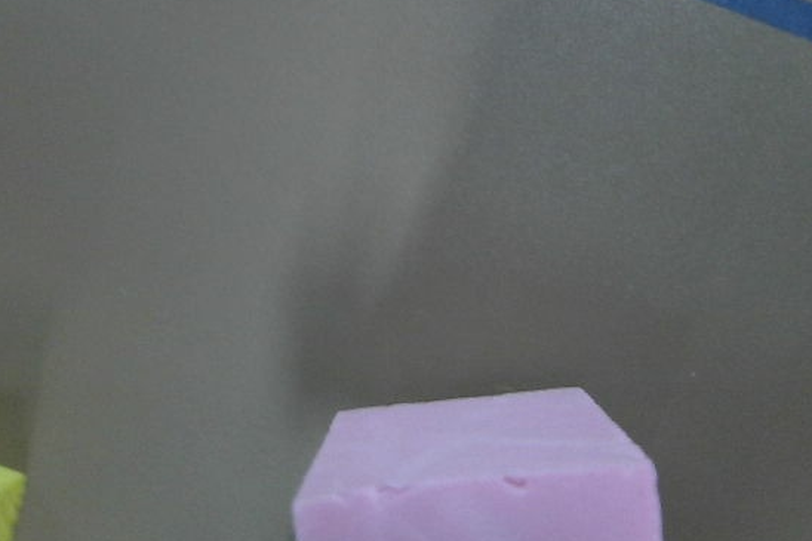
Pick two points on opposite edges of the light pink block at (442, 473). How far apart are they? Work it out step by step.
Real size ≈ 6.4 cm
Edge pixels: (307, 473), (654, 473)
Size in pixels = 654 − 307 = 347 px
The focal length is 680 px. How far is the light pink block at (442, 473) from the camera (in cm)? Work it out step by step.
Depth = focal length × real size ÷ size in pixels = 680 × 6.4 ÷ 347 = 12.5 cm
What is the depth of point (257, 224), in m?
0.197
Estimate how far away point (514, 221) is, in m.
0.191
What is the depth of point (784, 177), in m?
0.186
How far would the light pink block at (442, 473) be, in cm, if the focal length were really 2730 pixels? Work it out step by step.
Depth = focal length × real size ÷ size in pixels = 2730 × 6.4 ÷ 347 = 50.4 cm
